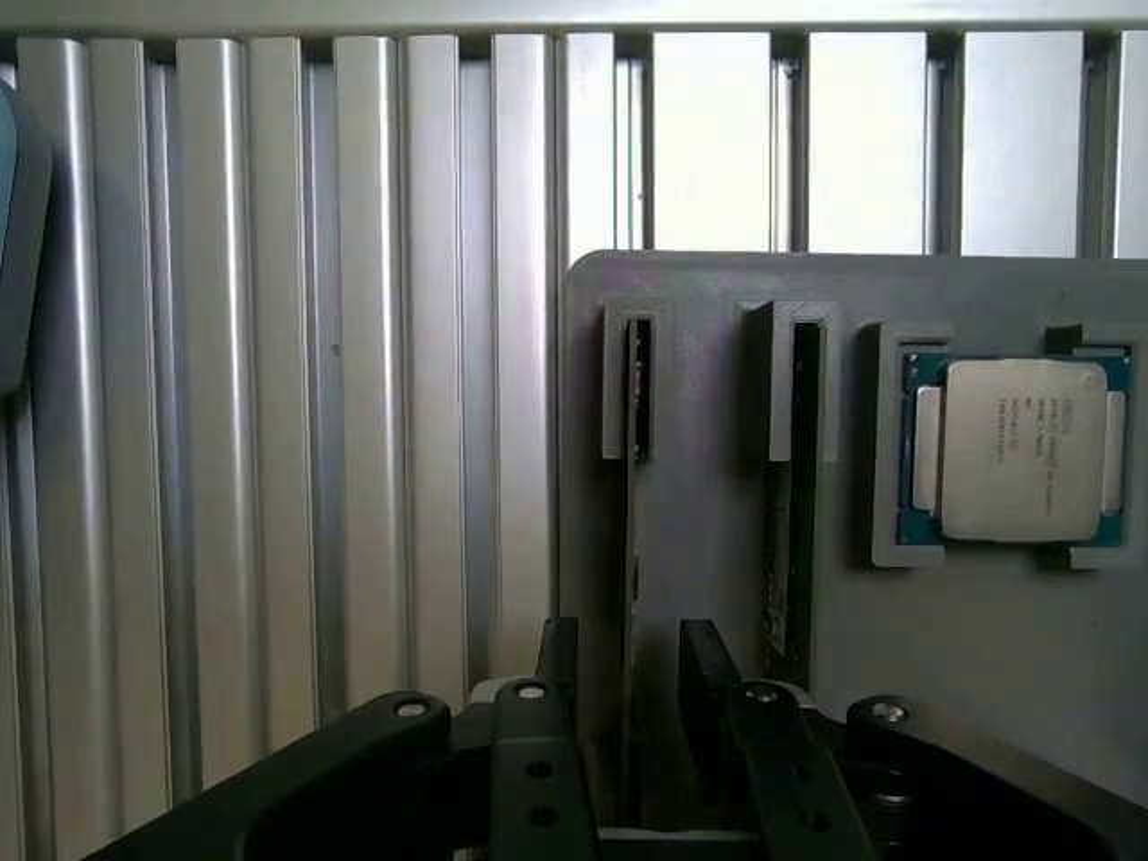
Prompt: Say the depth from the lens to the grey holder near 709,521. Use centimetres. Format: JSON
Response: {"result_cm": 17.7}

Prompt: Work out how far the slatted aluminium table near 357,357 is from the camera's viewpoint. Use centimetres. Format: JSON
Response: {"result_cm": 18.4}

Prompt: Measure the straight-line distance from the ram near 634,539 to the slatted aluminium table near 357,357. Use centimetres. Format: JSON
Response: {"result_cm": 8.5}

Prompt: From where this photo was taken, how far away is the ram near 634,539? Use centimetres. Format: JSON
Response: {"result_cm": 16.5}

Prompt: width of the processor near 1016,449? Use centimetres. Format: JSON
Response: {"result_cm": 5.1}

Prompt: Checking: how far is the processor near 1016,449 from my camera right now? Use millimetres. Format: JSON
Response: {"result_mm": 161}

